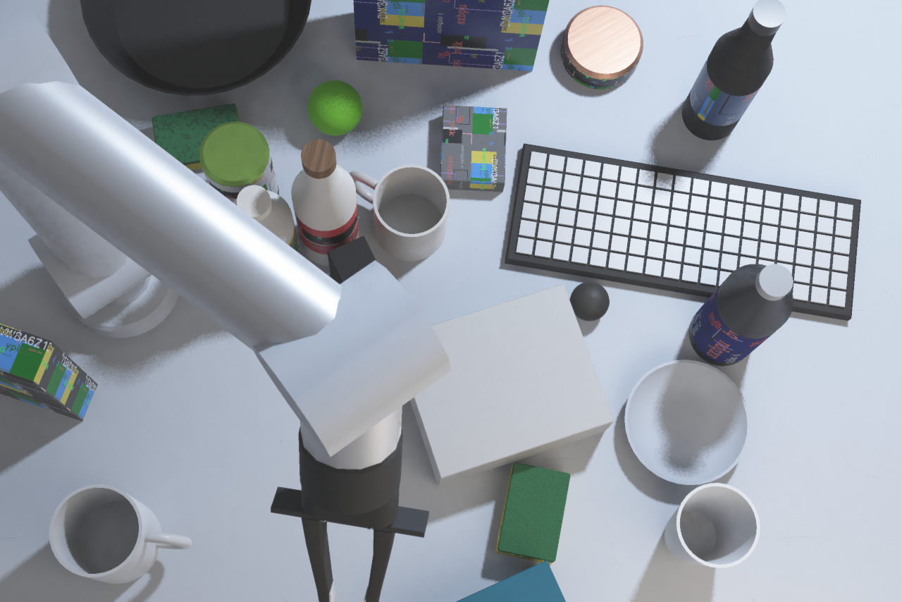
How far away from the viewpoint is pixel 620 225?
1.356 meters

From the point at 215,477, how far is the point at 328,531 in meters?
0.123

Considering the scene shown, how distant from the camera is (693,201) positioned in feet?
4.483

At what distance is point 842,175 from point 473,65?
1.342 ft

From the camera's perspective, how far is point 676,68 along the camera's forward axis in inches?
56.06

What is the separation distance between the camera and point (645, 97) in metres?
1.413

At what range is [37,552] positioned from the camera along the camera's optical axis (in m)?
1.261

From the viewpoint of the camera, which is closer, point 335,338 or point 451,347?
point 335,338

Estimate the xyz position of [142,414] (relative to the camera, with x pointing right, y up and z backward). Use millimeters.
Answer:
(-304, -111, -1300)

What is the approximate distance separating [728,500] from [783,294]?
20.6cm

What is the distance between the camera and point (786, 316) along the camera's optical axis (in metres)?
1.205

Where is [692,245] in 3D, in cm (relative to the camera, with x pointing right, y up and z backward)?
(24.8, 5.7, -135.4)

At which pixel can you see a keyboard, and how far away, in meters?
[679, 228], 1.361 meters

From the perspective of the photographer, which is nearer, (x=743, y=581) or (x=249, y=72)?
(x=743, y=581)

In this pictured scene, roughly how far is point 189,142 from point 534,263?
0.374m

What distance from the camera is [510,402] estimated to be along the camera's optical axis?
125.9cm

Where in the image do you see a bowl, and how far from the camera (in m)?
(687, 422), 1.318 m

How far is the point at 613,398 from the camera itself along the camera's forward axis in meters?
1.326

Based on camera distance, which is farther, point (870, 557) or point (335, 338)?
point (870, 557)
